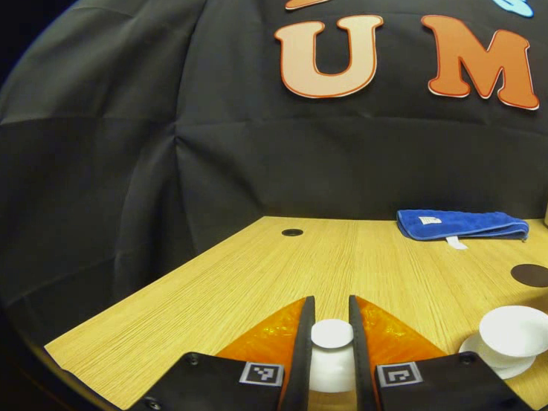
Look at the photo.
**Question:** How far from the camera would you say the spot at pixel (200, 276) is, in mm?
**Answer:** 380 mm

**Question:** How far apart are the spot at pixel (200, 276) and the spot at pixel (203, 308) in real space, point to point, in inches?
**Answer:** 3.9 in

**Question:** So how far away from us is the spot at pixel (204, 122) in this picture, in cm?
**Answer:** 67.4 cm

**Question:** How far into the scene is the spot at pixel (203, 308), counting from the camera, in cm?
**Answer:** 28.7 cm

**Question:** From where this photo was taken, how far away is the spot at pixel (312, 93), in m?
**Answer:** 0.587 m

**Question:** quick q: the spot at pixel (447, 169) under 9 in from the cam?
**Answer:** nope

